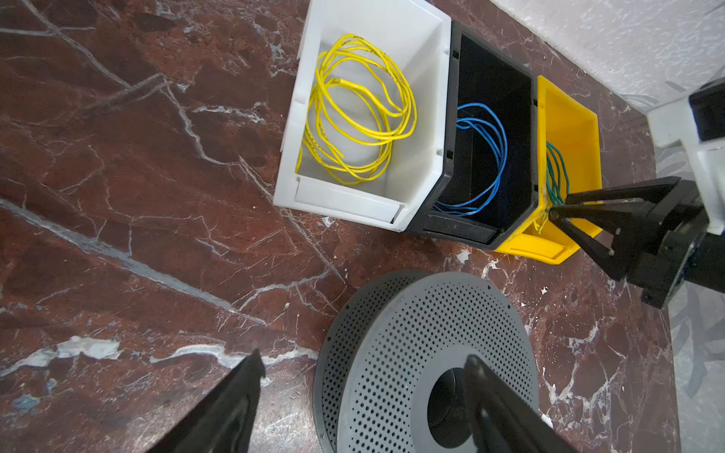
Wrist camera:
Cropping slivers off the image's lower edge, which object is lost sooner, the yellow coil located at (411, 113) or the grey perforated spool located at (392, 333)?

the grey perforated spool

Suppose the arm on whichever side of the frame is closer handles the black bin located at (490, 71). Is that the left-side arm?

no

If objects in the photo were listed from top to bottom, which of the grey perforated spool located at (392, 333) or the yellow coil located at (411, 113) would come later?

the grey perforated spool

